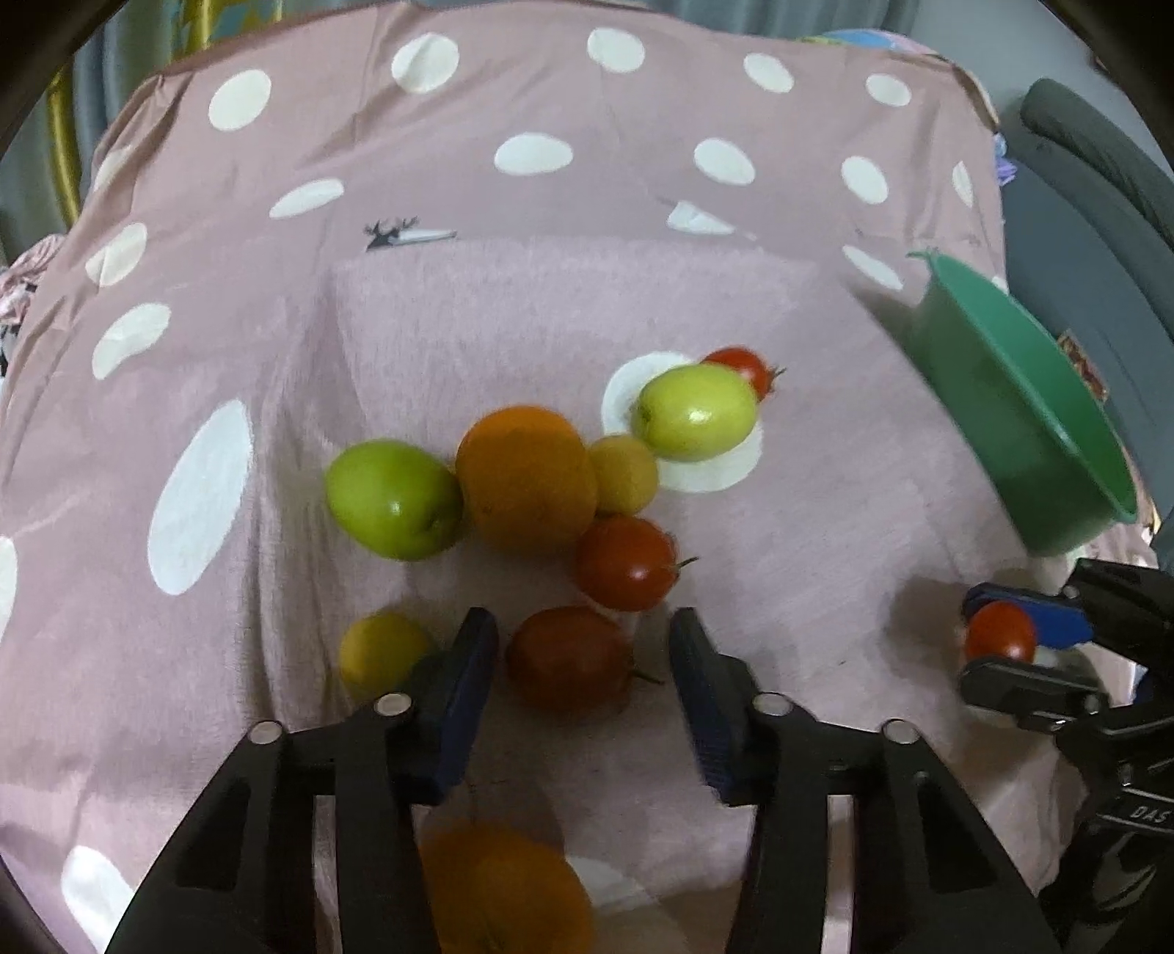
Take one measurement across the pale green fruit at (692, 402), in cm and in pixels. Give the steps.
True span ≈ 3.5 cm
Edge pixels: (686, 364), (703, 461)
Span in pixels = √((703 − 686)² + (461 − 364)²) = 98 px
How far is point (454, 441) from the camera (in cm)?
15.6
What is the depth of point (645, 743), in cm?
11.3
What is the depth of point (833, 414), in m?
0.177
